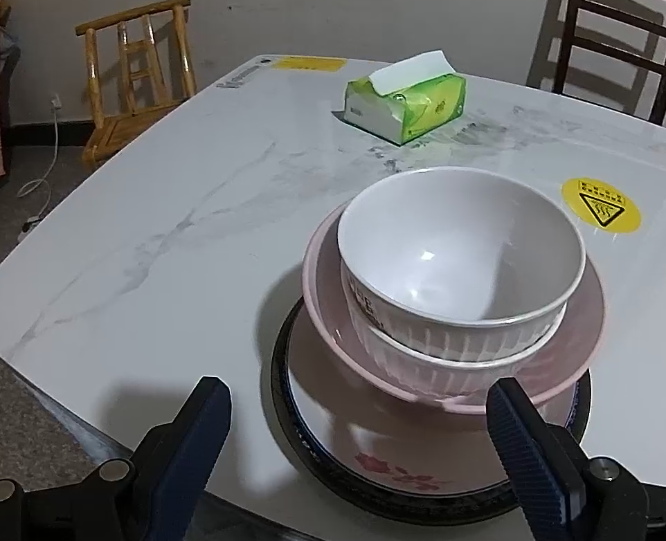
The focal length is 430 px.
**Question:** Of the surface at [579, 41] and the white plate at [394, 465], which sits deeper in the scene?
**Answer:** surface at [579, 41]

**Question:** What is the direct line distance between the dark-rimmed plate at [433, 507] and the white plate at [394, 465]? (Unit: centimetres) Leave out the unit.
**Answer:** 3.5

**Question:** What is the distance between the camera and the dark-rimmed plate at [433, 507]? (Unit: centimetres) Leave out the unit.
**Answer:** 17.5

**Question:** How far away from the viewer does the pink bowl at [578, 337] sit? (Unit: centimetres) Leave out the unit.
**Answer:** 17.5

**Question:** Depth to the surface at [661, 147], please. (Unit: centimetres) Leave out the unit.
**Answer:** 49.7

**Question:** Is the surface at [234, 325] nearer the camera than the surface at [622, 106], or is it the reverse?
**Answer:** surface at [234, 325]

